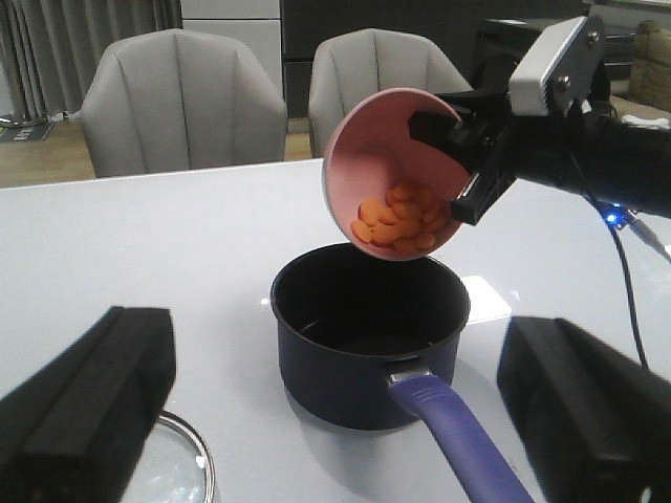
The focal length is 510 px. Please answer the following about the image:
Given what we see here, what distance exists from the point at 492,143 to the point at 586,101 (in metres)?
0.067

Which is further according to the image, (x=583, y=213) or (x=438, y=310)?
(x=583, y=213)

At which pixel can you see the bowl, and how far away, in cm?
[362,157], 43.6 cm

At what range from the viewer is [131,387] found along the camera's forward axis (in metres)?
0.094

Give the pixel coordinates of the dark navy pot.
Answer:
[368,351]

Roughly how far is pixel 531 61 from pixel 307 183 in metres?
0.589

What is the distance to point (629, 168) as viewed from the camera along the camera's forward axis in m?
0.328

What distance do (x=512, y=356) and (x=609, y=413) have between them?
25mm

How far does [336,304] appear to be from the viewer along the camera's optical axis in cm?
53.7

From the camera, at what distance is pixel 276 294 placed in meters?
0.441

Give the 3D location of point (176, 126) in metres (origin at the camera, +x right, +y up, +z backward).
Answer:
(-0.419, 0.268, -1.355)

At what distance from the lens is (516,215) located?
0.781m

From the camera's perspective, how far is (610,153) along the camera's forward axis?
33.4 cm

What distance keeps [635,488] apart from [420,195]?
36.6 centimetres

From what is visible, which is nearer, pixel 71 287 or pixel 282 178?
pixel 71 287

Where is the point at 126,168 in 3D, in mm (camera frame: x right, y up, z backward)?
(-518, 148, -1275)

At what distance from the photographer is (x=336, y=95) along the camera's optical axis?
137.1cm

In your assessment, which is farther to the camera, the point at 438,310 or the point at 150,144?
the point at 150,144

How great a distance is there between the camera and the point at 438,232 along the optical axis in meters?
0.422
